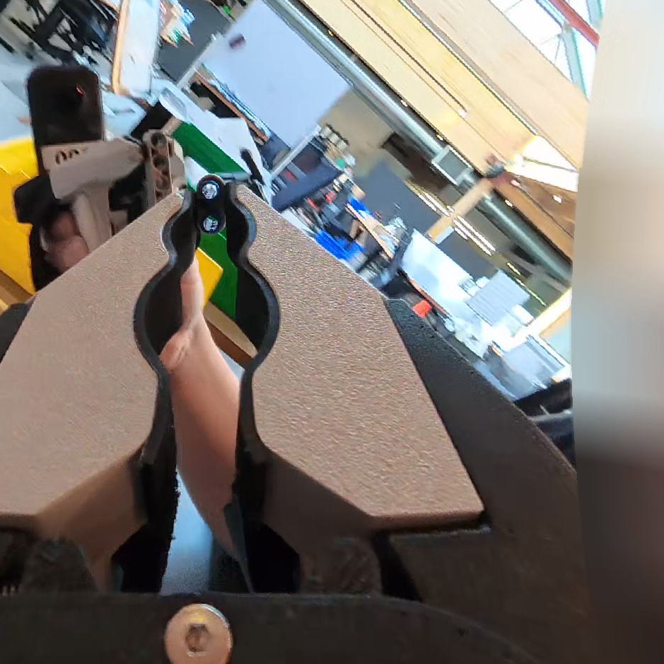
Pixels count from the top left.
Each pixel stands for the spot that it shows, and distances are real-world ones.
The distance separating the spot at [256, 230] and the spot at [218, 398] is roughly 31.5 centimetres.
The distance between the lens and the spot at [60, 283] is 9.2 centimetres.
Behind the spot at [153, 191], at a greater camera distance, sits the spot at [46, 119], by 9.6 centimetres.
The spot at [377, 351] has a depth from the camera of 9.0 centimetres.
